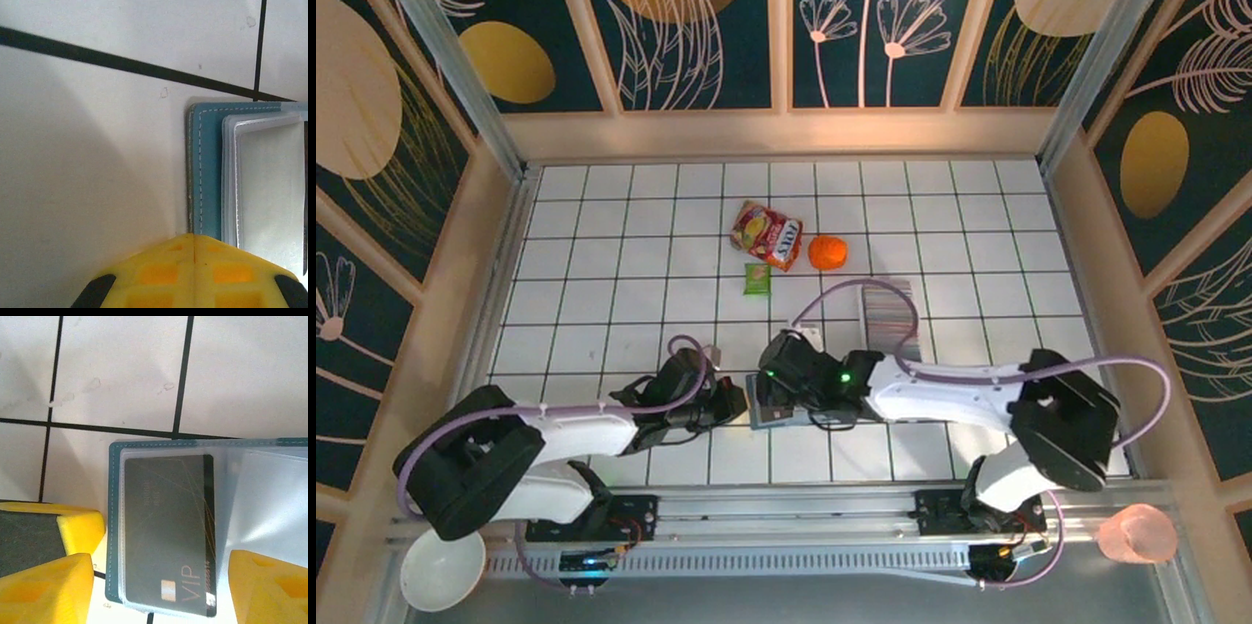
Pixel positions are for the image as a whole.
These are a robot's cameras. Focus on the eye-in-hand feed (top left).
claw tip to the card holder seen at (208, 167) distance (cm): 3
